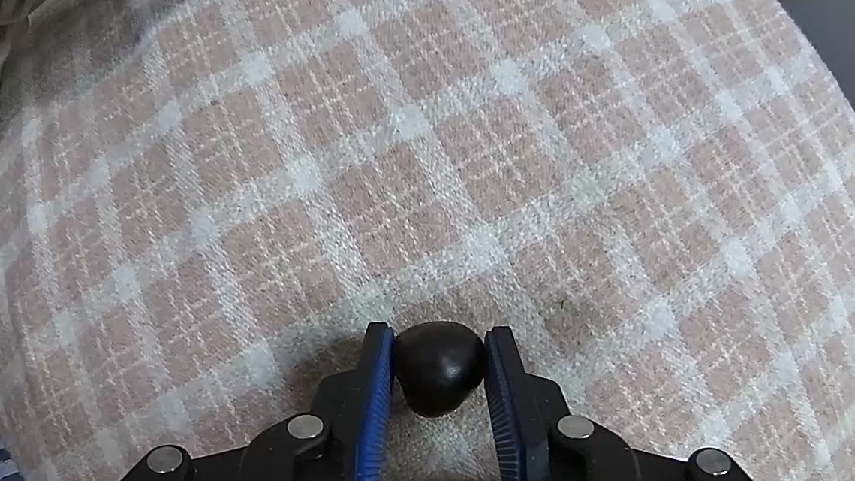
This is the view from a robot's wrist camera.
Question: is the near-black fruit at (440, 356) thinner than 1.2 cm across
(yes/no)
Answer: no

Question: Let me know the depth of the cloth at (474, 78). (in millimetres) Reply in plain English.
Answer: In this image, the depth of the cloth at (474, 78) is roughly 156 mm.

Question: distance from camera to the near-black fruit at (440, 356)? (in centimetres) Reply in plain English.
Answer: Measured from the camera, the near-black fruit at (440, 356) is 11.0 cm away.

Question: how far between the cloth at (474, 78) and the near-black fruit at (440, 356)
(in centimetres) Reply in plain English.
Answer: Measured point to point, the cloth at (474, 78) and the near-black fruit at (440, 356) are 9.6 cm apart.

